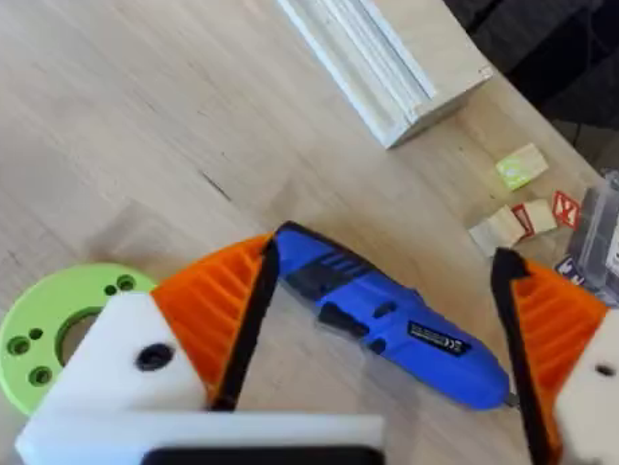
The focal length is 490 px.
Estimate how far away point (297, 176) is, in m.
0.374
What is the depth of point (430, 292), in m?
0.394
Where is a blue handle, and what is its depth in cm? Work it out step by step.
Location: (364, 304)
Opposite edges: (371, 348), (407, 289)
Size in the image = √((407 - 371)² + (348 - 289)²) = 69 px
Physical size ≈ 4.7 cm
Depth = focal length × physical size / size in the image = 490 × 4.7 / 69 = 33.4 cm
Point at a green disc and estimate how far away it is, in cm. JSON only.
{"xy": [61, 304], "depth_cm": 26.3}
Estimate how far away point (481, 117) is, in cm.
48.7
